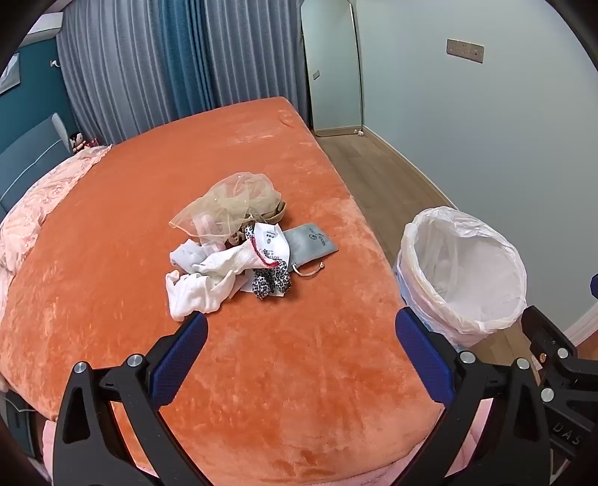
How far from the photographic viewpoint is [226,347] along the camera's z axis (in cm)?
27.0

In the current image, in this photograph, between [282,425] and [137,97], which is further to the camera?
[137,97]

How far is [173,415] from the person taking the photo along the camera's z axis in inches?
7.80

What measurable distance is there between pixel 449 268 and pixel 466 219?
0.12 m

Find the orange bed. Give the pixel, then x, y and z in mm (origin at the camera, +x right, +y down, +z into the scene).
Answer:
(112, 284), at (-384, 86, 352)

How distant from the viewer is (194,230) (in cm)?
37.3

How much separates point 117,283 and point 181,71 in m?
1.90

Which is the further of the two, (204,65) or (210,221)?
(204,65)

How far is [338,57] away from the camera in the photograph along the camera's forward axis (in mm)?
1530

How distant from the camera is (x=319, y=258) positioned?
0.36 metres

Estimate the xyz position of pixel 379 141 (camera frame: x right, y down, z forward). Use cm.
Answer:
(67.1, -85.5, 173.2)

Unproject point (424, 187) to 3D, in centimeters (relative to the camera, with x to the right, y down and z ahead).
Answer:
(79.1, -35.0, 128.7)

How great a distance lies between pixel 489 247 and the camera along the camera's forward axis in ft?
1.12

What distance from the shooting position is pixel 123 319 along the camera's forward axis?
0.978 feet

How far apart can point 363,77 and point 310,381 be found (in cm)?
223.2

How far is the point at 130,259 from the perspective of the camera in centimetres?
40.0

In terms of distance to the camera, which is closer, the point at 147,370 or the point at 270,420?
the point at 147,370

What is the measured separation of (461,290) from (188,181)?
775 millimetres
